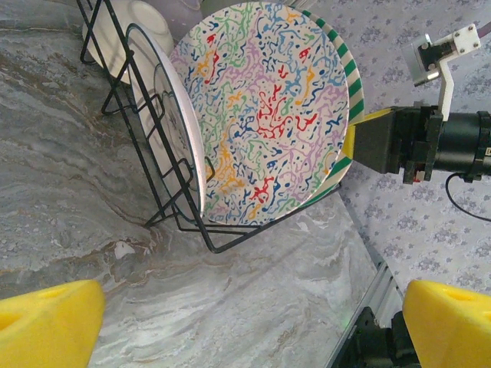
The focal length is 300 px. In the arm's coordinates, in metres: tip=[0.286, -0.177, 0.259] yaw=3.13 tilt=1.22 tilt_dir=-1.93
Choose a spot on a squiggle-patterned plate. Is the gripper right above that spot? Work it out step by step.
Squiggle-patterned plate: at (259, 69)
Going straight down, the gripper lands at: (44, 360)
Error right in the image ≈ 0.074 m
Error up in the image ≈ 0.279 m
Image right, in the arm's axes = (cos(yaw), sin(yaw)) = (cos(3.13), sin(3.13)) = (-1.000, 0.012)
Image up, in the arm's axes = (-sin(yaw), cos(yaw)) = (-0.012, -1.000)
Move = error right × image right + error up × image up = 0.074 × (-1.000, 0.012) + 0.279 × (-0.012, -1.000) = (-0.077, -0.278) m
Target = tip + move = (0.286, -0.177) + (-0.077, -0.278) = (0.209, -0.455) m
Distance to move = √((-0.077)² + (-0.278)²) = 0.288 m
Lined up (within 0.02 m)? 0.288 ≥ 0.02, so no
